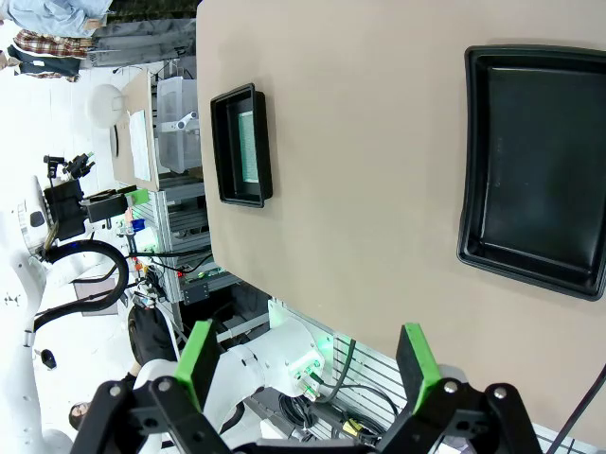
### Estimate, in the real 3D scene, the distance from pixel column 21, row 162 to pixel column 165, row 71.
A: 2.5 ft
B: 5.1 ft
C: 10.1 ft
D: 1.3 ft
B

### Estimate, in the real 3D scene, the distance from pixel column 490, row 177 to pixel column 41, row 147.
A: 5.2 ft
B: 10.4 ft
B

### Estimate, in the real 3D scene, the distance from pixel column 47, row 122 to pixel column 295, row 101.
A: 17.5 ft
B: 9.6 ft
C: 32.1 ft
B

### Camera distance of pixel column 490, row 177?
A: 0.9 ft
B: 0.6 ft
A

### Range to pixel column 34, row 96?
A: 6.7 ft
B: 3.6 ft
A

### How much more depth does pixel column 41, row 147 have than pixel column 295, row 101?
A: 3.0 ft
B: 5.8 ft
B

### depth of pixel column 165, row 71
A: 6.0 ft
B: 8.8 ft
B

